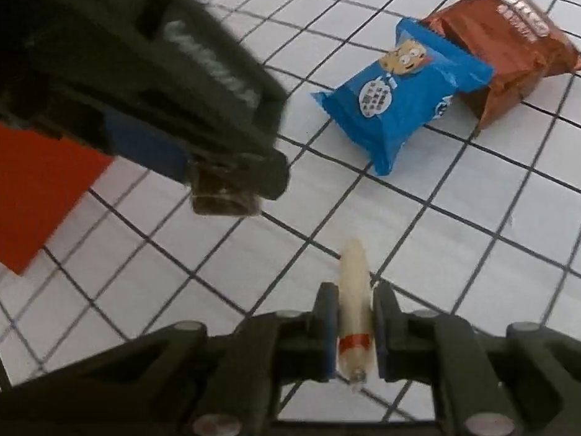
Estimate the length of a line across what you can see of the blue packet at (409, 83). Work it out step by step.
True size ≈ 7.3 cm
Opposite edges: (348, 136), (454, 45)
Size in pixels = √((454 - 348)² + (136 - 45)²) = 140 px
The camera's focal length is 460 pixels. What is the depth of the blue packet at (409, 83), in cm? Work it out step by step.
Depth = focal length × true size / size in pixels = 460 × 7.3 / 140 = 24.0 cm
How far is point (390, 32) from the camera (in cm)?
31.5
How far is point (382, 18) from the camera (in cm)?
32.8
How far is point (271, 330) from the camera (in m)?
0.089
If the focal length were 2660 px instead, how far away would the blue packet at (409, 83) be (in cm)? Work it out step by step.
Depth = focal length × true size / size in pixels = 2660 × 7.3 / 140 = 138.7 cm
